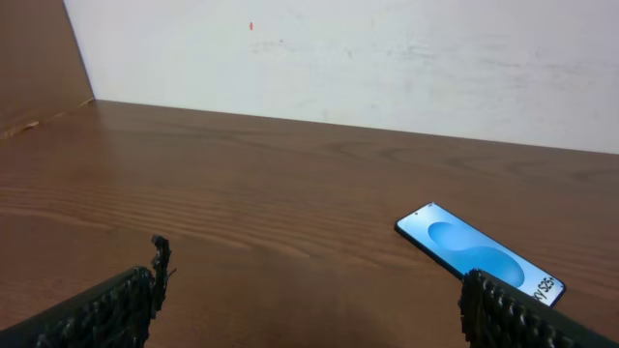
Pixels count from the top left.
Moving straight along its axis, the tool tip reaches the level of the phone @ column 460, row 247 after 7.7 inches.
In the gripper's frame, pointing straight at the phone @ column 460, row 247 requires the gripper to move down.
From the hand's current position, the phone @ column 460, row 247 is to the right.
